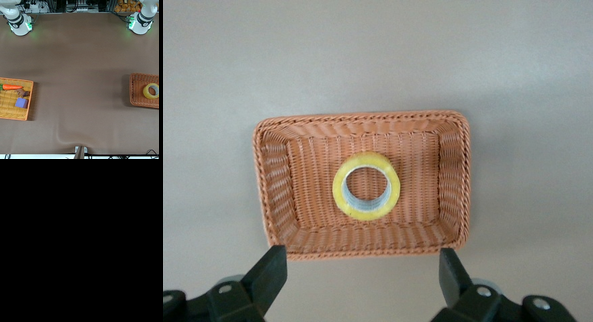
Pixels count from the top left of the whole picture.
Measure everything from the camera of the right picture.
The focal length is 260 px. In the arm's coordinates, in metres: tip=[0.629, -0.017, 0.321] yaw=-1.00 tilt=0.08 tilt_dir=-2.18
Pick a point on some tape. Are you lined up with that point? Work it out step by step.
Tape: at (336, 188)
Spot straight below the gripper: (369, 169)
Error right in the image ≈ -0.055 m
Error up in the image ≈ -0.021 m
Image right, in the arm's axes = (cos(yaw), sin(yaw)) = (cos(-1.00), sin(-1.00)) = (0.540, -0.841)
Image up, in the arm's axes = (-sin(yaw), cos(yaw)) = (0.841, 0.540)
Move = error right × image right + error up × image up = -0.055 × (0.540, -0.841) + (-0.021) × (0.841, 0.540) = (-0.047, 0.035) m
New position = tip + move = (0.629, -0.017) + (-0.047, 0.035) = (0.582, 0.018) m
Distance to move = √((-0.047)² + 0.035²) = 0.059 m
Lined up (within 0.02 m)? 0.059 ≥ 0.02, so no
